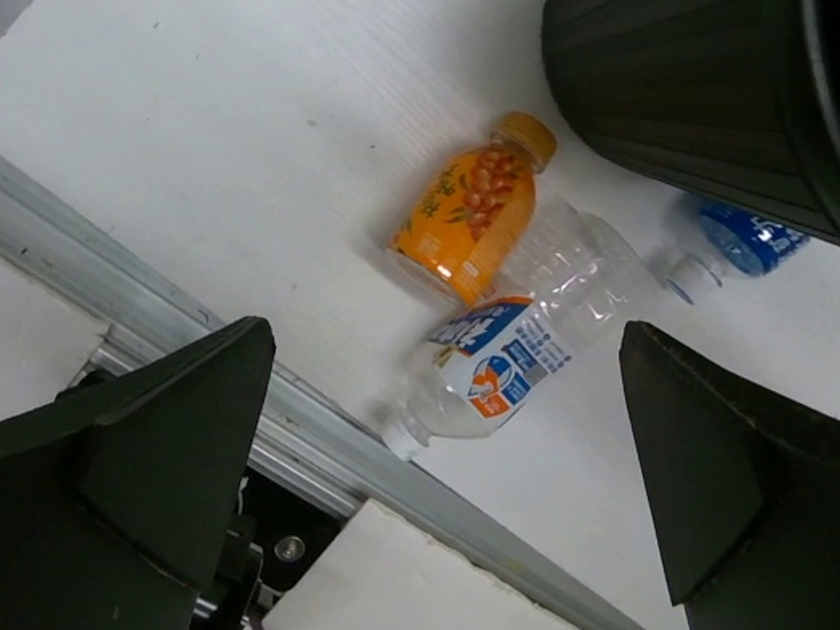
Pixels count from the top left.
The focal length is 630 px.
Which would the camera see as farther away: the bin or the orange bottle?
The orange bottle.
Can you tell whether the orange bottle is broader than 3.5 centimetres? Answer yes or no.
Yes
